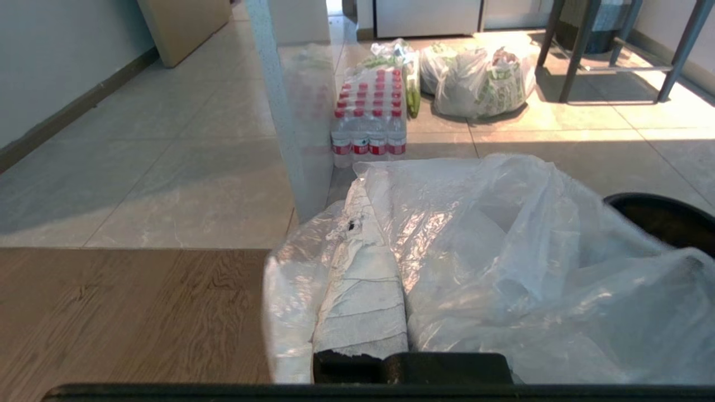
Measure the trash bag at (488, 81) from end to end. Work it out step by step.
Actual size: about 39.4 cm
Edge pixels: (437, 84), (534, 80)
Size in pixels = sqrt((534 - 437)^2 + (84 - 80)^2) = 97 px
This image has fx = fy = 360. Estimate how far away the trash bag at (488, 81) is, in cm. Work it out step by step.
Distance = focal length * actual size / size in pixels = 360 * 39.4 / 97 = 146.2 cm
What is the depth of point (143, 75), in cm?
214.7
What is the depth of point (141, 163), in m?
1.41
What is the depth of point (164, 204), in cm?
120.8
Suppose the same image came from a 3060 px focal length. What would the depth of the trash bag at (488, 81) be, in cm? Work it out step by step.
Distance = focal length * actual size / size in pixels = 3060 * 39.4 / 97 = 1242.9 cm
